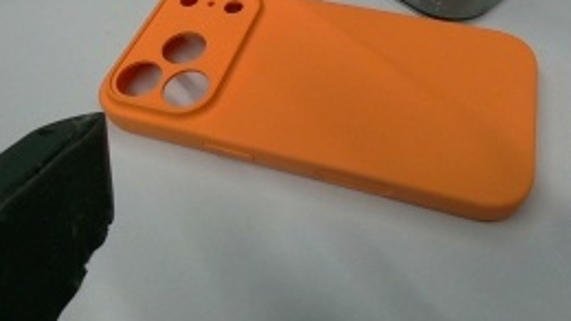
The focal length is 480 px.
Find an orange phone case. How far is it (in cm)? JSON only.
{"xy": [372, 100], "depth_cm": 16.4}
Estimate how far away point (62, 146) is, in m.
0.073
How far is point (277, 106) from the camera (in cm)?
16.4
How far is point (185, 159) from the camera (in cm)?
16.9
